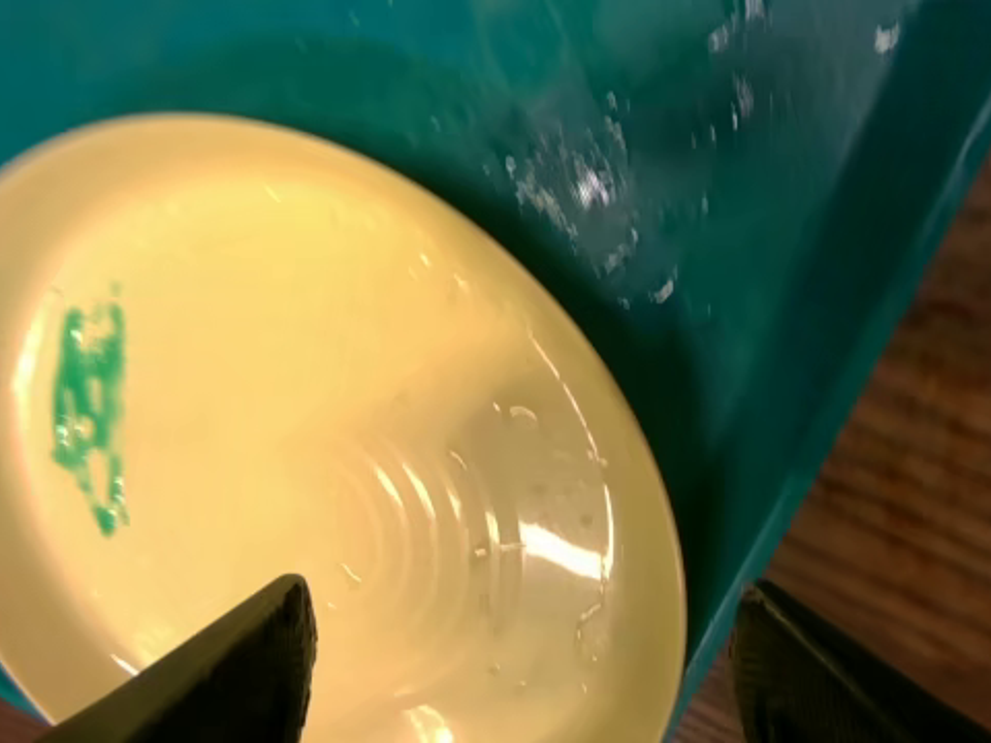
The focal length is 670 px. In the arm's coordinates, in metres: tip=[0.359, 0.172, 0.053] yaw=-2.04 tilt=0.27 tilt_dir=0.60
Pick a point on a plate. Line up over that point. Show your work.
Plate: pixel (279, 372)
Where the gripper would land: (577, 467)
Error right in the image ~ -0.071 m
Error up in the image ~ 0.013 m
Image right, in the arm's axes = (cos(yaw), sin(yaw)) = (cos(-2.04), sin(-2.04)) = (-0.452, -0.892)
Image up, in the arm's axes = (-sin(yaw), cos(yaw)) = (0.892, -0.452)
Move = error right * image right + error up * image up = -0.071 * (-0.452, -0.892) + 0.013 * (0.892, -0.452) = (0.044, 0.057) m
Target = tip + move = (0.359, 0.172) + (0.044, 0.057) = (0.403, 0.229) m
Distance to move = sqrt(0.044**2 + 0.057**2) = 0.072 m
Lined up already (within 0.02 m)? 0.072 >= 0.02, so no
